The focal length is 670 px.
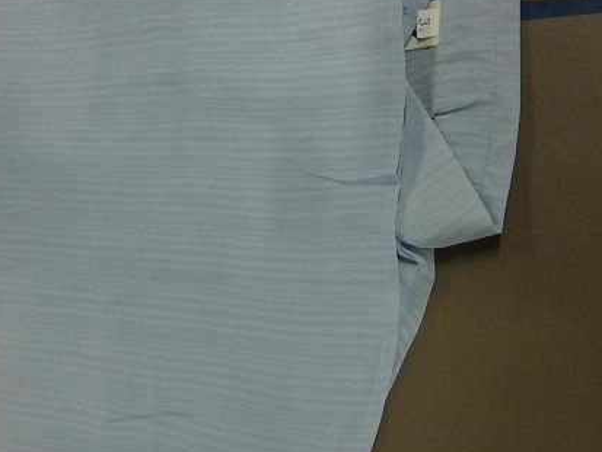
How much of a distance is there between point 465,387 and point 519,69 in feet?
0.519

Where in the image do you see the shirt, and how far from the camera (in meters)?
(159, 197), 0.411 meters

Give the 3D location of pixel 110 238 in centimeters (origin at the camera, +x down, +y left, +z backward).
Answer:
(0.8, 11.7, -42.2)

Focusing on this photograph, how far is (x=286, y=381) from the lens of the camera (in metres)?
0.364

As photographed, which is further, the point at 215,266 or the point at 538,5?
the point at 215,266

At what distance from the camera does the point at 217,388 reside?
380 millimetres

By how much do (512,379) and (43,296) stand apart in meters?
0.291

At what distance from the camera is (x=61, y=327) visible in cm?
42.8

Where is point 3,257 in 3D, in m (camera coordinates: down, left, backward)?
(0.021, 0.195, -0.455)

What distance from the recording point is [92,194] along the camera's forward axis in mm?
432

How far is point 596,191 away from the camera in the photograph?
12.14 inches

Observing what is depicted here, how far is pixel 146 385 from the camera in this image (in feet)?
1.306

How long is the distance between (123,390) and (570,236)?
0.868 feet

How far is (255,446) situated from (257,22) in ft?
0.786

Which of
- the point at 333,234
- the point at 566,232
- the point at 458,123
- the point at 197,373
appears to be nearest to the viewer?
the point at 566,232

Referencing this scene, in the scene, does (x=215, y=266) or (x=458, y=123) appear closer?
(x=458, y=123)

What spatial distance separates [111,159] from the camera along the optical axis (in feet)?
1.408

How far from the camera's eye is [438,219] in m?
0.336
